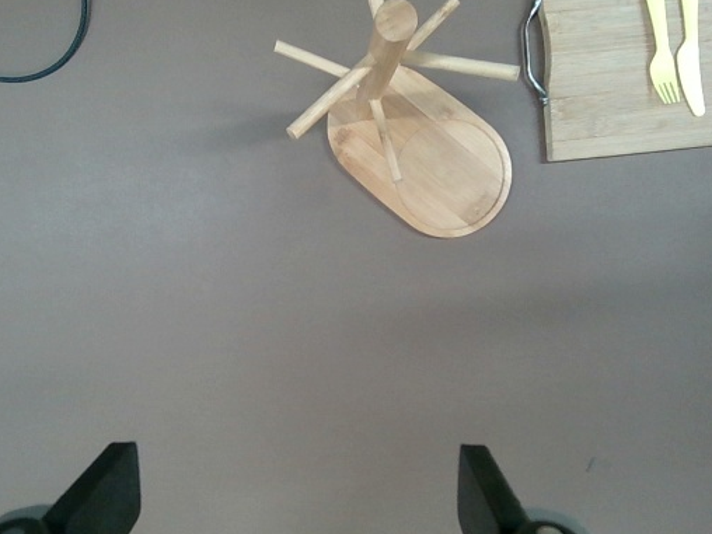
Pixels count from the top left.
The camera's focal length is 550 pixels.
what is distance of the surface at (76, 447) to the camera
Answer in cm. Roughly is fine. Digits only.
62
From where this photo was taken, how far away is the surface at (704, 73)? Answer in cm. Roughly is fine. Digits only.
59
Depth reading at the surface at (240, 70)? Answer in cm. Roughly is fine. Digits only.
59
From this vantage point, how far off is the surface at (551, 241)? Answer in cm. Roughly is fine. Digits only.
62
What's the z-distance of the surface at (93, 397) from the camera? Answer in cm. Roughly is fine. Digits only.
61
